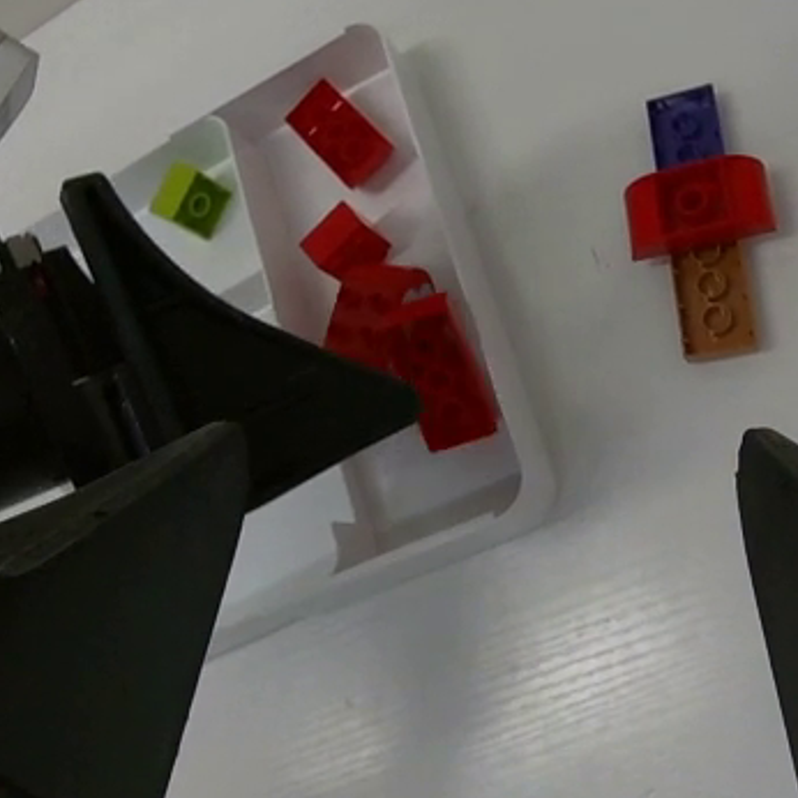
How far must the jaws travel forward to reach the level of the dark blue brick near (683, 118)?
26.4 centimetres.
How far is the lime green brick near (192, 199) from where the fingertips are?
39.0 centimetres.
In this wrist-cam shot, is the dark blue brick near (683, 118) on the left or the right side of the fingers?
Right.
